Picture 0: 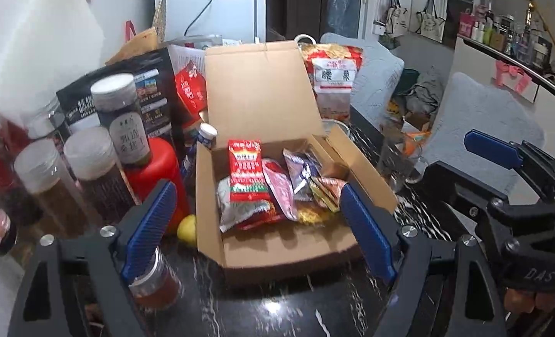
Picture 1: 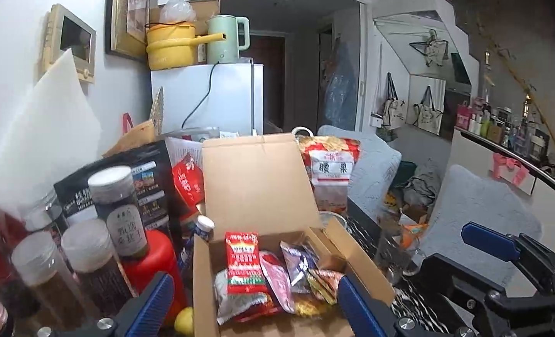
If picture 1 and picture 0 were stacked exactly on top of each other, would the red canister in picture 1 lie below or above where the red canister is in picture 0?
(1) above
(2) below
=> 2
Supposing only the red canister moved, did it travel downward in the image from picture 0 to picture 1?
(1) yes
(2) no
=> 1
